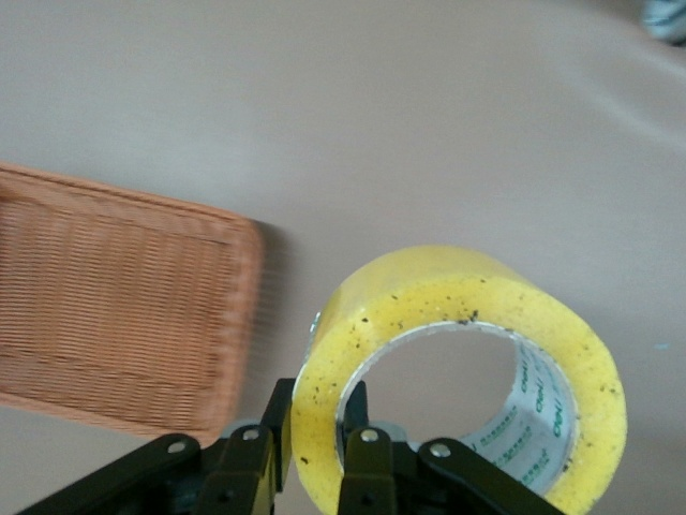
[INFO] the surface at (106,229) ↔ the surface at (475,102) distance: 43.0 cm.
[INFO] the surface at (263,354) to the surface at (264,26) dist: 36.1 cm.
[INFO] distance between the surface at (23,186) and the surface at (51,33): 17.3 cm.
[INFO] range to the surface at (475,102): 44.6 cm.
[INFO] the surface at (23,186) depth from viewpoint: 42.6 cm.
